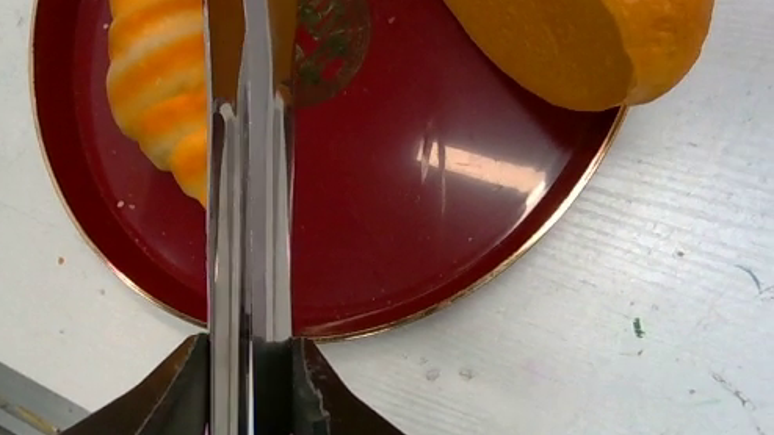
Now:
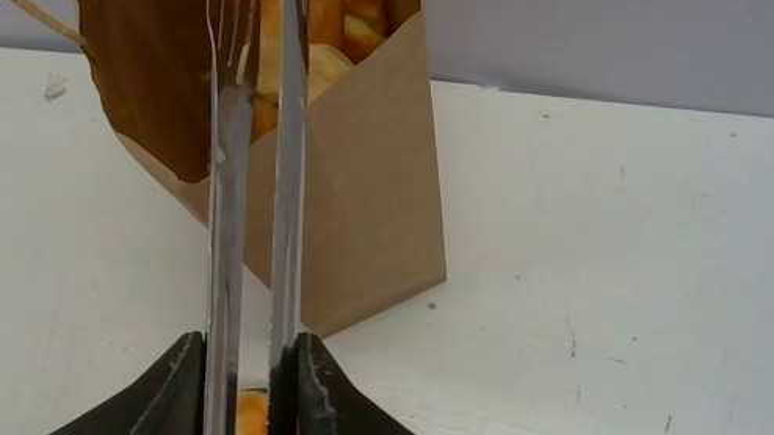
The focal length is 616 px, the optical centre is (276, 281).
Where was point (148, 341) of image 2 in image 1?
out of view
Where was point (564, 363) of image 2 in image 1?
out of view
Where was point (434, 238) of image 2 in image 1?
out of view
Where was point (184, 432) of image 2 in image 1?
on the gripper
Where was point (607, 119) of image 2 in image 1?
out of view
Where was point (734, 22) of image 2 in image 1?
out of view
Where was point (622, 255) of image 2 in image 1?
out of view
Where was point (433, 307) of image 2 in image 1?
out of view
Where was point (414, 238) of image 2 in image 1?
out of view
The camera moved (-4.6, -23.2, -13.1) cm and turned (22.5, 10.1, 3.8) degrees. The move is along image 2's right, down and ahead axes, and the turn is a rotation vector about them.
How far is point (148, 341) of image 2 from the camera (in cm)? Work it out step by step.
In image 1: out of view, so can't triangulate
Depth ≈ 55.5 cm
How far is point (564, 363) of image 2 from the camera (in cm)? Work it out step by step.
In image 1: out of view, so can't triangulate
Depth ≈ 47.6 cm
